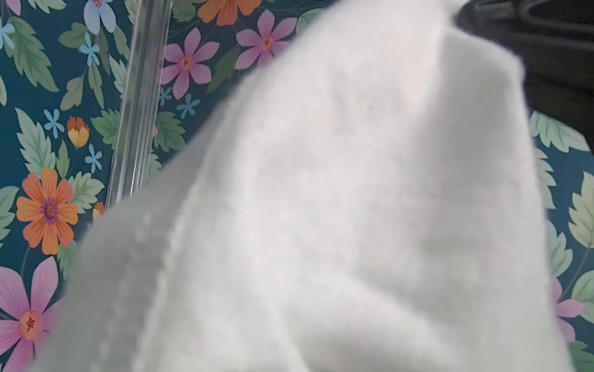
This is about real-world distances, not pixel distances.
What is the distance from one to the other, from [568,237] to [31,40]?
1.885 ft

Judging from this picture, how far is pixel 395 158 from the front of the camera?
8.5 cm

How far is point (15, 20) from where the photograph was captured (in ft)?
1.524

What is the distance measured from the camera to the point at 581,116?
0.123 meters

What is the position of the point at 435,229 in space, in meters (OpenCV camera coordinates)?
(0.024, 0.008, 0.081)

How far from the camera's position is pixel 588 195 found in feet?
1.531

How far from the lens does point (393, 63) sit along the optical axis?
9.2 cm

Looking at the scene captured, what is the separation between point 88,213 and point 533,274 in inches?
21.65

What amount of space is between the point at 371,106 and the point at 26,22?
0.509 metres

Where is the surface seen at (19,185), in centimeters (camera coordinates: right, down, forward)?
(-28.3, 0.2, 44.8)

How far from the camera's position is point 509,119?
0.099 meters

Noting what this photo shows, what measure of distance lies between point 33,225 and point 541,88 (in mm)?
484

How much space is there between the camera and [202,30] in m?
0.685

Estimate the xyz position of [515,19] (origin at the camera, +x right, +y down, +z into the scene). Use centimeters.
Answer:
(5.4, -3.7, 12.4)

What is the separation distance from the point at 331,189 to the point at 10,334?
474 mm

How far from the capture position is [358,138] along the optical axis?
0.080 meters

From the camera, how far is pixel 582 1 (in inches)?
5.12
